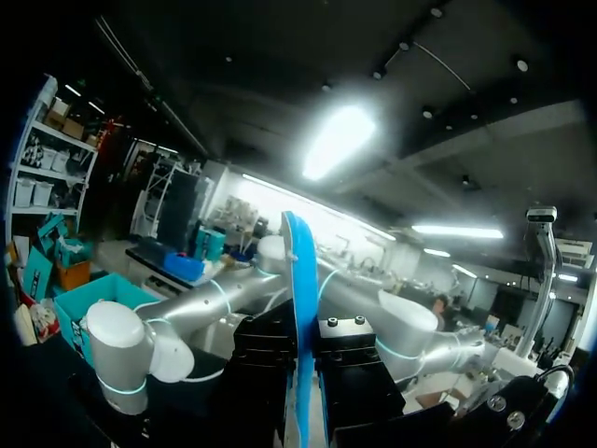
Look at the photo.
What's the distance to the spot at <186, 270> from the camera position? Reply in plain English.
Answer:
The distance between the lens and the spot at <186, 270> is 1.34 m.
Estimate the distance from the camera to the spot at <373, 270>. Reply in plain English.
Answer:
Seen from the camera, the spot at <373, 270> lies at a depth of 5.30 m.
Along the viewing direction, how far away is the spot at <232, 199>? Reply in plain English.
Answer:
The spot at <232, 199> is at a depth of 5.58 m.
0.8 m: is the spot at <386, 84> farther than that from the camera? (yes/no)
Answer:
yes
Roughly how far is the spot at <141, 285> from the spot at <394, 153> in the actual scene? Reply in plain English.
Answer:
Measured point to point, the spot at <141, 285> and the spot at <394, 153> are 3.72 m apart.
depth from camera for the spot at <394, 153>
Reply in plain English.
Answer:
The photo places the spot at <394, 153> at a depth of 2.79 m.
